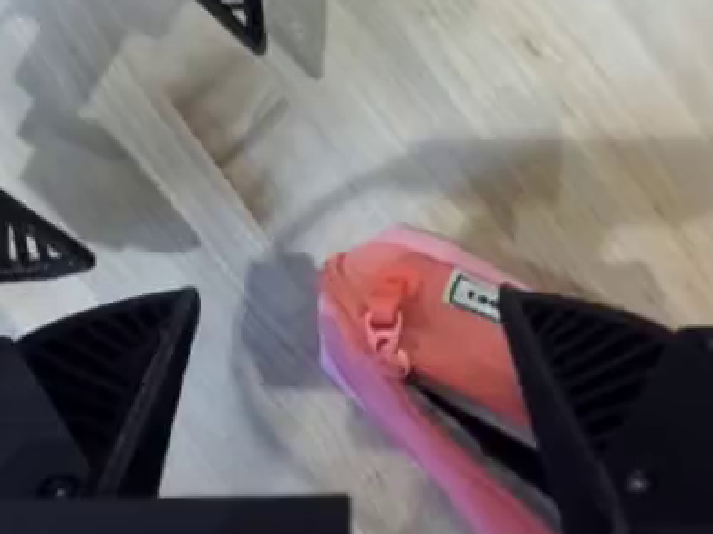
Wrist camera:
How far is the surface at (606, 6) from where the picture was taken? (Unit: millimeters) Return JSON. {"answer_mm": 282}
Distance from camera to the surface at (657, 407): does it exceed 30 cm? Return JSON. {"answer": false}
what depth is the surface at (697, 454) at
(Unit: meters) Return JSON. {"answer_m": 0.116}
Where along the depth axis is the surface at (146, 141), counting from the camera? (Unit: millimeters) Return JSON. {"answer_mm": 319}
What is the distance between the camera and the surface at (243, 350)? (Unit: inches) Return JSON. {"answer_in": 12.8}
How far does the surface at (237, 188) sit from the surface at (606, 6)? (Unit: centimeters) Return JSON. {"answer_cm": 18.1}
